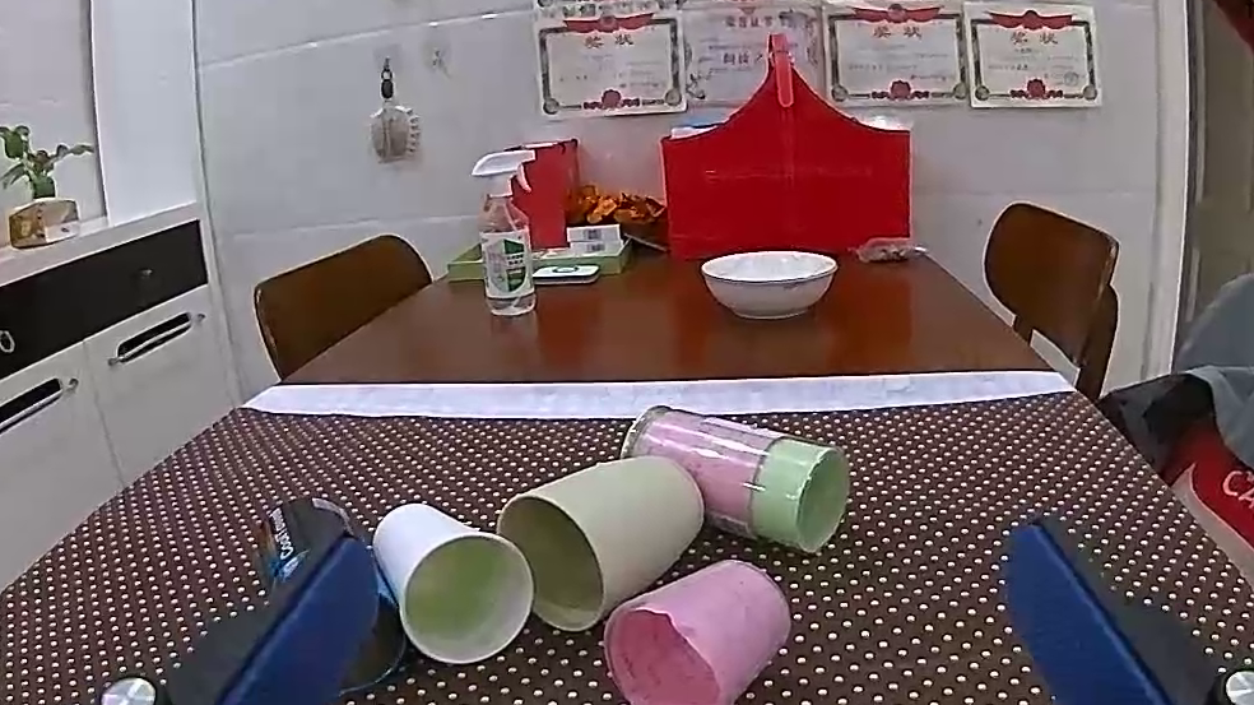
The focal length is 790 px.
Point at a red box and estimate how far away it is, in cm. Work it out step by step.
Pixel: (785, 186)
Edges: (661, 150), (910, 143)
Size in pixels = sqrt((910 - 661)**2 + (150 - 143)**2) = 249 px
Actual size ~ 41.8 cm
Distance from the camera = focal length * actual size / size in pixels = 790 * 41.8 / 249 = 132.6 cm
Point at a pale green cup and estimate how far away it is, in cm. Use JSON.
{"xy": [598, 543], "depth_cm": 37.6}
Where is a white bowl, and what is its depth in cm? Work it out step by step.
Pixel: (770, 284)
Edges: (707, 286), (828, 286)
Size in pixels = 828 - 707 = 121 px
Actual size ~ 14.8 cm
Distance from the camera = focal length * actual size / size in pixels = 790 * 14.8 / 121 = 96.6 cm
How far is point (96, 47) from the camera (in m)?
1.457
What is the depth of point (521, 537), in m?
0.417
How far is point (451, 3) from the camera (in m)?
1.436
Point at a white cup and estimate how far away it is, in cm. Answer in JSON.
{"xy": [451, 581], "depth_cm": 38.5}
